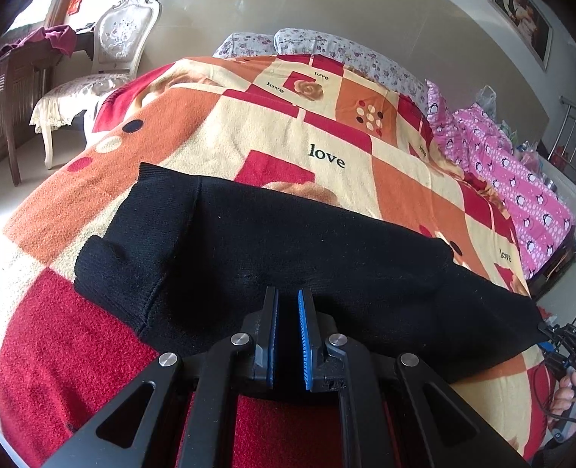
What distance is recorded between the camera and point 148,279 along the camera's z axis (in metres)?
0.090

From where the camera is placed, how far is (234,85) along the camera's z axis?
49.3 centimetres

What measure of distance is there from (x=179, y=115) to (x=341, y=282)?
303mm

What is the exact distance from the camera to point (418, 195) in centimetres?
34.8

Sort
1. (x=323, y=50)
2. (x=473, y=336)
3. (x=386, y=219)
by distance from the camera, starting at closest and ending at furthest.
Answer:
(x=473, y=336) → (x=386, y=219) → (x=323, y=50)

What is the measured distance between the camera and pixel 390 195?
31.9cm

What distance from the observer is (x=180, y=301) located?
9.7cm

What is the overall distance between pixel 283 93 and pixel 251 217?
58.9 centimetres

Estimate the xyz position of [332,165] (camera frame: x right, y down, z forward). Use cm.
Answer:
(6.0, -9.3, 30.5)

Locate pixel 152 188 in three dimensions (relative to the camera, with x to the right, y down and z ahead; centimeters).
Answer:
(-9.2, -3.2, 13.8)

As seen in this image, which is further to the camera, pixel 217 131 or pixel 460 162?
pixel 460 162

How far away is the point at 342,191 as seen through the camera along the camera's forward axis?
0.282 metres

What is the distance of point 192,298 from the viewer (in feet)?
0.339

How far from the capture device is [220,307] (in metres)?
0.110

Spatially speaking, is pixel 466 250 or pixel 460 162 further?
pixel 460 162

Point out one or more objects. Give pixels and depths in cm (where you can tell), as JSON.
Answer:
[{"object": "dark wooden table", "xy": [18, 87]}, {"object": "pink penguin quilt", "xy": [518, 174]}, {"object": "white chair", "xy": [116, 42]}, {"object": "bed blanket", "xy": [329, 144], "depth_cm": 32.6}]

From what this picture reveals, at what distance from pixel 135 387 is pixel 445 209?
472mm

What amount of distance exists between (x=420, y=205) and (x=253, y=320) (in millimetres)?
346
